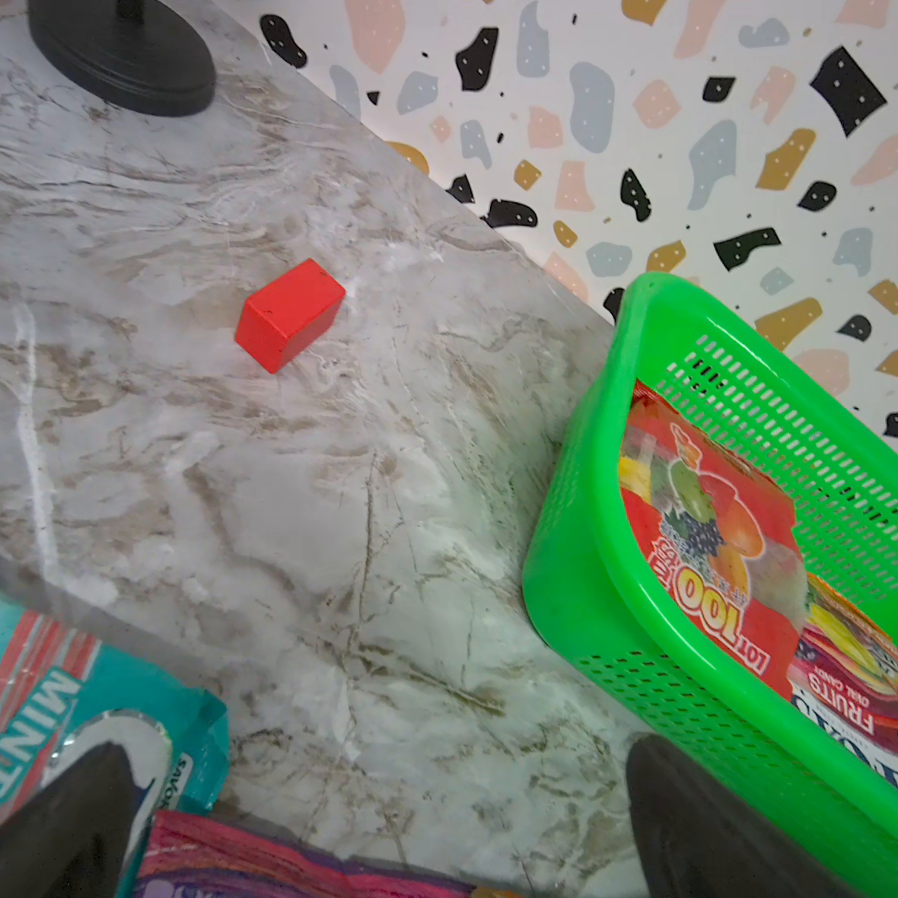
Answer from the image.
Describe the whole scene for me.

The camera looks down at a grey and brown marbled surface with a red block sitting in the open and a round black base in the top left corner. A green perforated basket with colourful candy packets is on the right, and teal and pink-purple packages lie at the bottom left. Behind the surface is a white terrazzo-style pattern with black, pink, grey and mustard patches, and dark gripper fingers show at the bottom edge.

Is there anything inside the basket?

Yes, there are candy packets in it.

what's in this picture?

A marbled surface with a small red block, a green plastic basket holding candy packets, and a few other colourful packages near the gripper.

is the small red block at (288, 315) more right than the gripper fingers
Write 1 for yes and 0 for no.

0

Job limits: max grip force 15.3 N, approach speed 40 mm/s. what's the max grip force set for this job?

15.3 N

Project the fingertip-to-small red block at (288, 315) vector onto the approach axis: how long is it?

About 20.2 cm along the axis.

